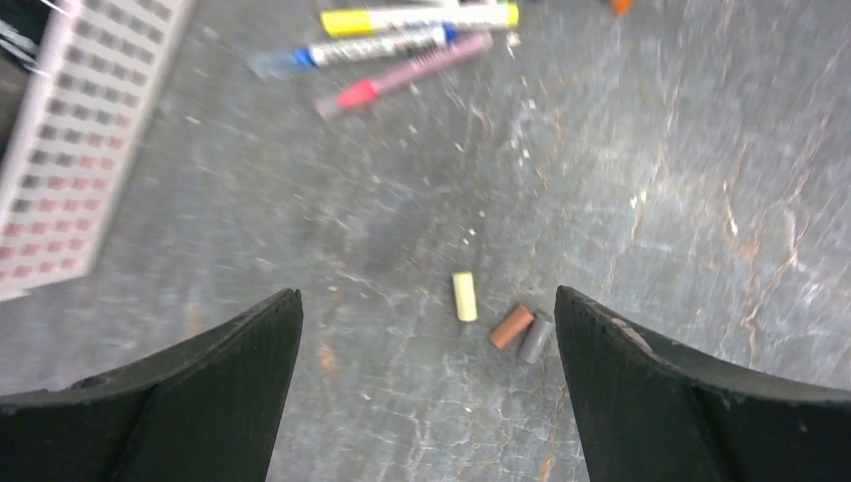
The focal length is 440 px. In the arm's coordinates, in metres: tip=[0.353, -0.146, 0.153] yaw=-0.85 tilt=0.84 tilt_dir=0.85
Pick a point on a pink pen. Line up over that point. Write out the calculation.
Pink pen: at (358, 94)
Spot straight below the gripper: (458, 258)
Gap right in the image ≈ -0.063 m
Gap up in the image ≈ 0.106 m
Image right, in the arm's axes = (cos(yaw), sin(yaw)) = (cos(-0.85), sin(-0.85)) = (0.660, -0.751)
Image up, in the arm's axes = (-sin(yaw), cos(yaw)) = (0.751, 0.660)
Move = gap right × image right + gap up × image up = -0.063 × (0.660, -0.751) + 0.106 × (0.751, 0.660) = (0.038, 0.117) m
New position = tip + move = (0.353, -0.146) + (0.038, 0.117) = (0.391, -0.029) m
Length of the move = √(0.038² + 0.117²) = 0.123 m
Lined up before the move (within 0.02 m)? 0.123 ≥ 0.02, so no
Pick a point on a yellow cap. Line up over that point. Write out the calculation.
Yellow cap: at (344, 22)
Spot straight below the gripper: (458, 258)
Gap right in the image ≈ -0.071 m
Gap up in the image ≈ 0.151 m
Image right, in the arm's axes = (cos(yaw), sin(yaw)) = (cos(-0.85), sin(-0.85)) = (0.660, -0.751)
Image up, in the arm's axes = (-sin(yaw), cos(yaw)) = (0.751, 0.660)
Move = gap right × image right + gap up × image up = -0.071 × (0.660, -0.751) + 0.151 × (0.751, 0.660) = (0.067, 0.153) m
New position = tip + move = (0.353, -0.146) + (0.067, 0.153) = (0.420, 0.007) m
Length of the move = √(0.067² + 0.153²) = 0.167 m
Lined up before the move (within 0.02 m)? 0.167 ≥ 0.02, so no
